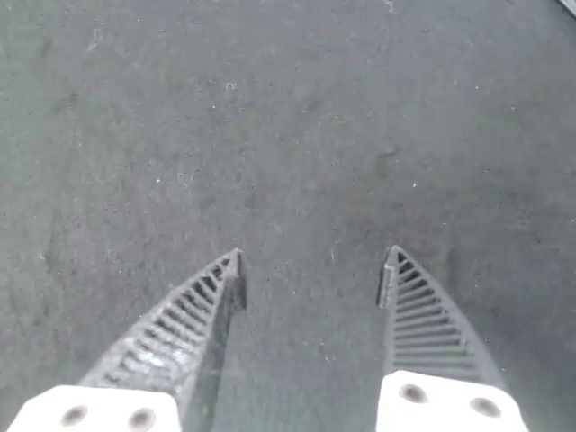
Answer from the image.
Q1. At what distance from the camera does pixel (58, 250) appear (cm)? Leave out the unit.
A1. 20.8

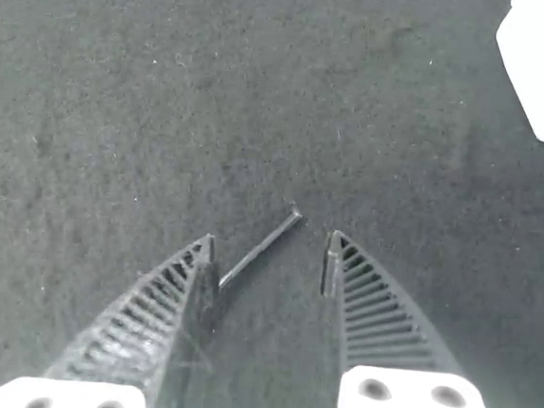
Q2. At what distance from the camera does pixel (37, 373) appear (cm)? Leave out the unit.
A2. 18.6

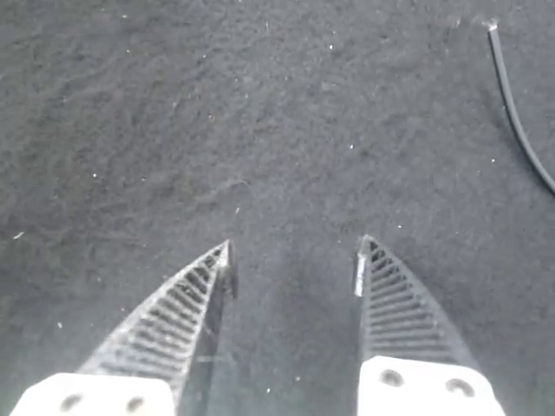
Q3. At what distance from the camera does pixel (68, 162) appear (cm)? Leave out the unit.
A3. 15.9

